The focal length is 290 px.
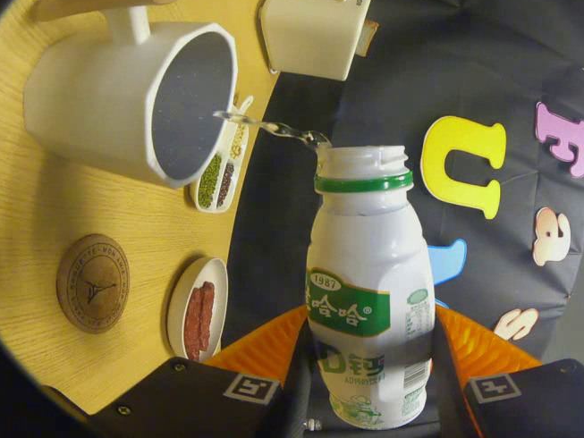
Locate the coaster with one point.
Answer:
(92, 284)

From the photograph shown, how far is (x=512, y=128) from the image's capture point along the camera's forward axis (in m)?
0.882

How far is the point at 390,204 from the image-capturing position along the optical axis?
0.098m

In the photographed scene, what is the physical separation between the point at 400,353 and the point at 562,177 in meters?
1.393

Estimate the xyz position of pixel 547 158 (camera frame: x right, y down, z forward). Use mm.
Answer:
(1075, -283, 877)

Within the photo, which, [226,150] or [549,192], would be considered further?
[549,192]

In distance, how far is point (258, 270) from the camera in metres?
0.889

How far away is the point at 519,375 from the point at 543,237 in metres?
1.210

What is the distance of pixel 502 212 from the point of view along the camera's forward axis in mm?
865

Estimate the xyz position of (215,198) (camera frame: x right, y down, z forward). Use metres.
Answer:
(-0.141, -0.038, 0.518)

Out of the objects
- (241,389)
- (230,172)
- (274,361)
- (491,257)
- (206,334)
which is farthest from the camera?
(491,257)

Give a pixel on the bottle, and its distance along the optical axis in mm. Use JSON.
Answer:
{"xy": [370, 280], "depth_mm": 96}

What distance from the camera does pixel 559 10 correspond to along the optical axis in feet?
1.794

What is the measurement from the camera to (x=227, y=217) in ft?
2.288

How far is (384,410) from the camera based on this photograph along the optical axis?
0.368 ft

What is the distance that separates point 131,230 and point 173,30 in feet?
0.836

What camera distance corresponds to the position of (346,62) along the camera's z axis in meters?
0.659

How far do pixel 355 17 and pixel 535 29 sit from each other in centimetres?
115.6

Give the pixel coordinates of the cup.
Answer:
[133, 100]

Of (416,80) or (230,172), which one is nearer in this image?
(230,172)
